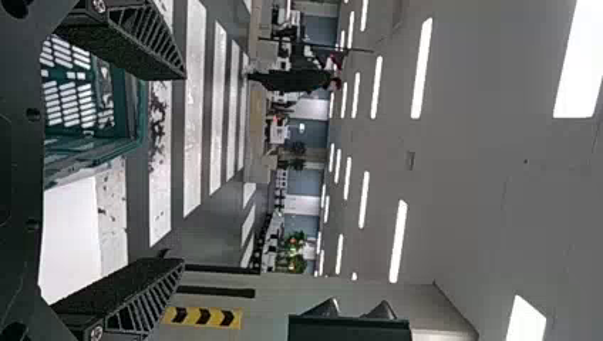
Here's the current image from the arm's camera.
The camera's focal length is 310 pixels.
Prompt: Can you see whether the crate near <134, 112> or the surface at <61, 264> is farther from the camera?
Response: the surface at <61, 264>

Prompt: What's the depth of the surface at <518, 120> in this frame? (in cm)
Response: 220 centimetres

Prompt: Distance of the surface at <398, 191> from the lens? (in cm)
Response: 459 centimetres

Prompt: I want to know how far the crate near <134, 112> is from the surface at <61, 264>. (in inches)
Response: 13 inches

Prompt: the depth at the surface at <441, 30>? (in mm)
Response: 3579 millimetres

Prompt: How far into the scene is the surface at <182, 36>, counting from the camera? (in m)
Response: 2.83 metres

